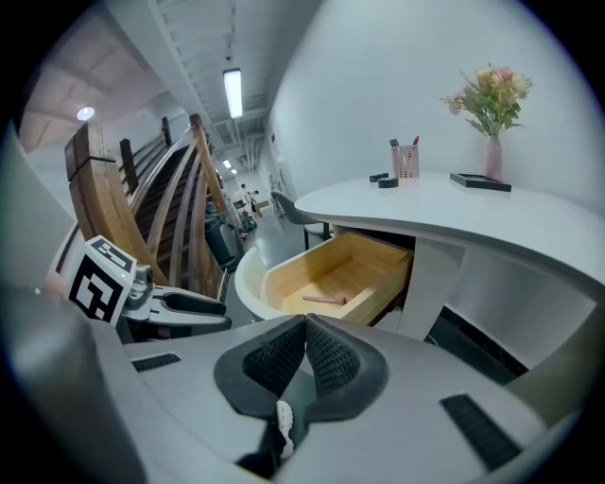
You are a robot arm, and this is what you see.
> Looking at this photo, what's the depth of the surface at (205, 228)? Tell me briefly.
Roughly 5.2 feet from the viewpoint.
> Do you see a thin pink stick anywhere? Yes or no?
yes
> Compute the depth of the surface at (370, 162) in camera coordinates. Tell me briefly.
Estimated at 2.7 feet.
